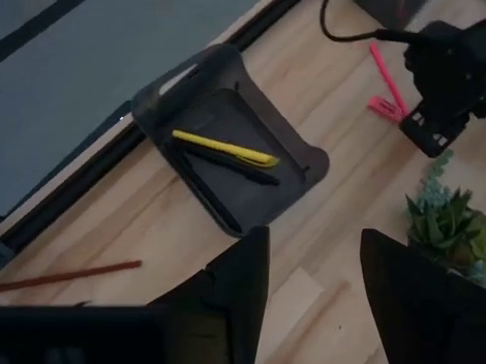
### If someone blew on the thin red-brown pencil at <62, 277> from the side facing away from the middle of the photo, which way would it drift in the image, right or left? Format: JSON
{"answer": "right"}

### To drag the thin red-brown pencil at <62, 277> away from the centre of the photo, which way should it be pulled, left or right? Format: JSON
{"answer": "left"}

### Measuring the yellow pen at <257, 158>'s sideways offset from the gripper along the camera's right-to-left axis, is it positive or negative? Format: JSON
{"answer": "positive"}

